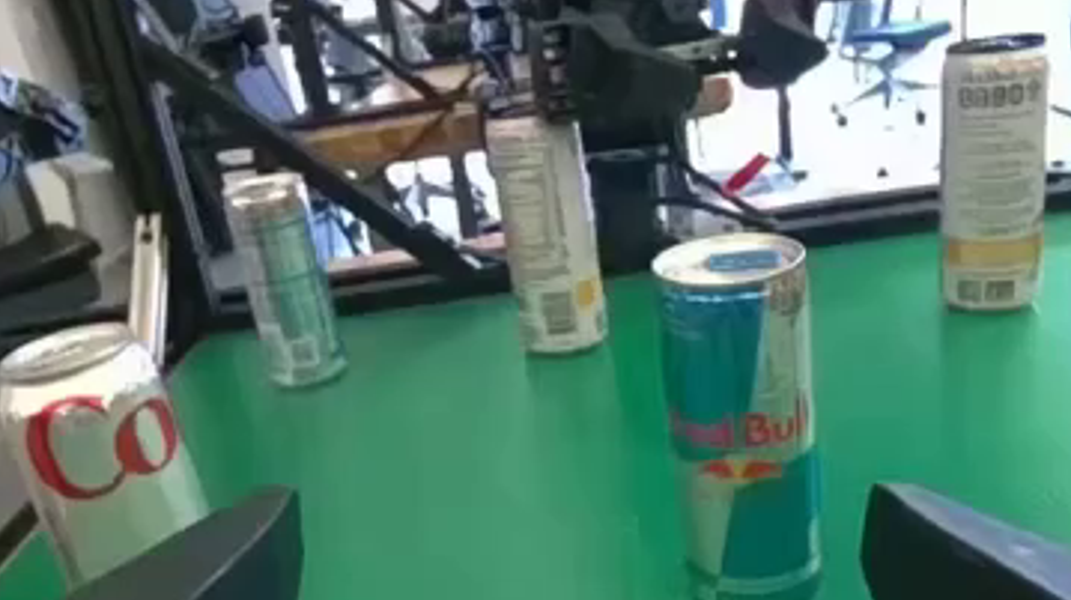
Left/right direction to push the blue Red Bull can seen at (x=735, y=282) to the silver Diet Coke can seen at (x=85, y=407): left.
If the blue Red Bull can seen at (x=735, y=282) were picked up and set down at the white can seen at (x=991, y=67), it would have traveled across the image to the right.
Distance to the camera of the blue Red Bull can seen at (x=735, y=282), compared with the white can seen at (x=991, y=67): closer.
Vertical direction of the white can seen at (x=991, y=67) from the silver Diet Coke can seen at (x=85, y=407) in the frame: up
